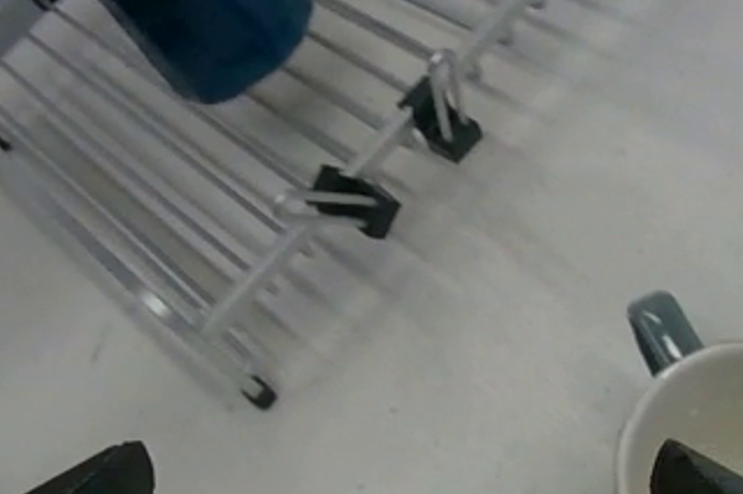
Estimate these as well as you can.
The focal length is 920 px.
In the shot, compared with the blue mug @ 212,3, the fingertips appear lower.
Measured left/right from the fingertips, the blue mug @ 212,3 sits 8.5 cm to the left.
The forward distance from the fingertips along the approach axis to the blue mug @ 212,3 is 29.4 cm.
